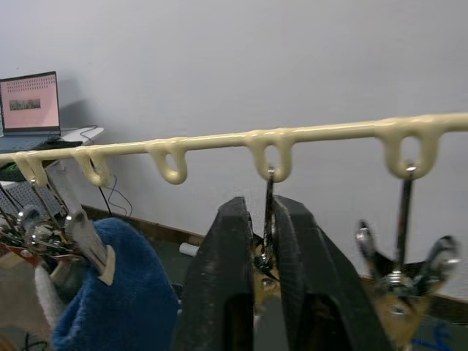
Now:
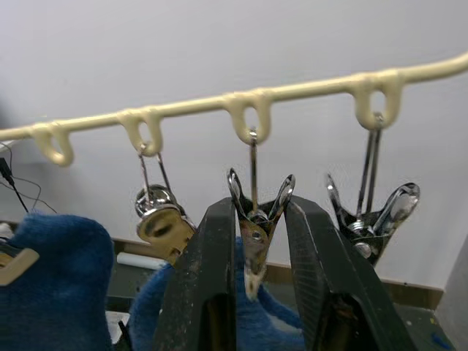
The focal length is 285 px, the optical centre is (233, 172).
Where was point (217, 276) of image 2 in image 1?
on the gripper
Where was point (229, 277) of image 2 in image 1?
on the gripper
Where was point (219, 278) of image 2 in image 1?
on the gripper
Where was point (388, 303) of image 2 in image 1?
on the gripper
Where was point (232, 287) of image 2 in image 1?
on the gripper
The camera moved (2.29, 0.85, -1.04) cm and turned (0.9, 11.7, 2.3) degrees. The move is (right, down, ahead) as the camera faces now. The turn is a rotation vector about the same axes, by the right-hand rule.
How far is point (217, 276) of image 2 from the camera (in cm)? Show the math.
Match in image 1: it moves with the camera, so can't triangulate
Estimated depth ≈ 6.3 cm
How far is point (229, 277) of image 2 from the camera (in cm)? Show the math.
Match in image 1: it moves with the camera, so can't triangulate
Estimated depth ≈ 6.3 cm
